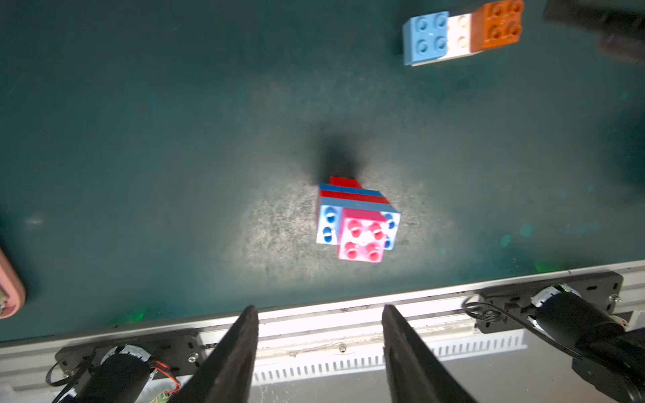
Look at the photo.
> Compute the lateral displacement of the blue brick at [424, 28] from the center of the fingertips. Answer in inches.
3.6 in right
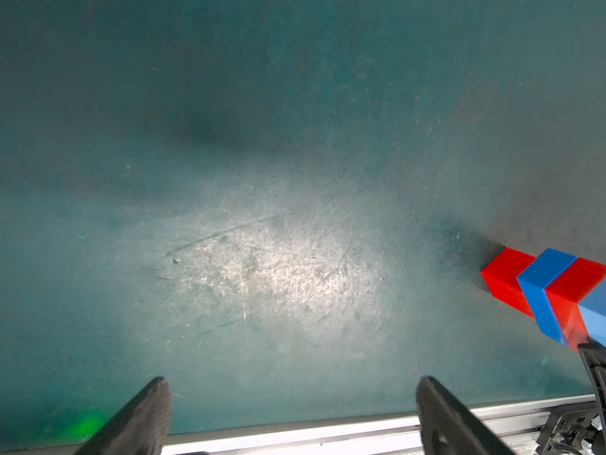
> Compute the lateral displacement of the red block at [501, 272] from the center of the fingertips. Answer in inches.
6.6 in right
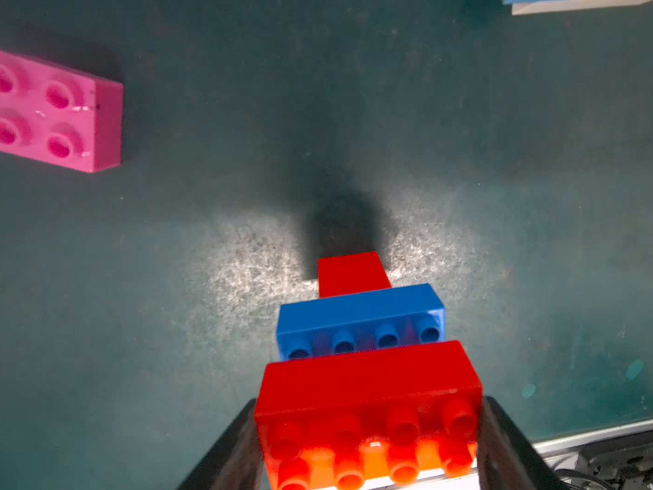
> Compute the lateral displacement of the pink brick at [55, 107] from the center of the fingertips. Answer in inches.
4.3 in left
